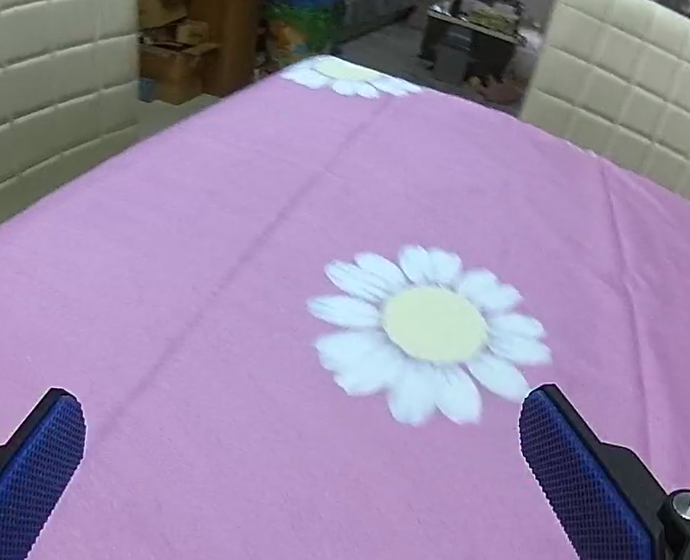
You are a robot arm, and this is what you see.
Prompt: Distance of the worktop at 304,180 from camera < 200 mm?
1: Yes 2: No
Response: 2

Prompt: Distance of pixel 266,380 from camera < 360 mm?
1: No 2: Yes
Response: 2

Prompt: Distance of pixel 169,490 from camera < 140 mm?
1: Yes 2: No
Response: 2

